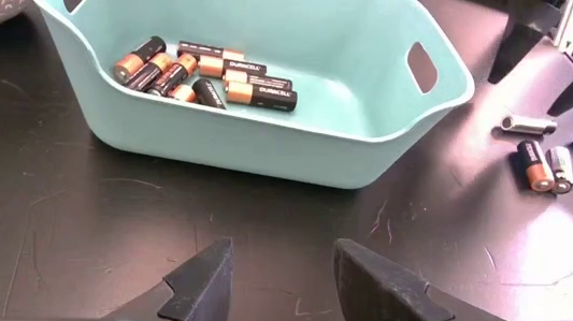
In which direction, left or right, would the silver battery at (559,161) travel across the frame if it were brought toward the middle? Left.
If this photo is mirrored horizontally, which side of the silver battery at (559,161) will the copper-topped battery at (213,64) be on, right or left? Right.
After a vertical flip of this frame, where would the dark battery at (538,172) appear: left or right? Right.
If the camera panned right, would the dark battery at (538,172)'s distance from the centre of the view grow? No.
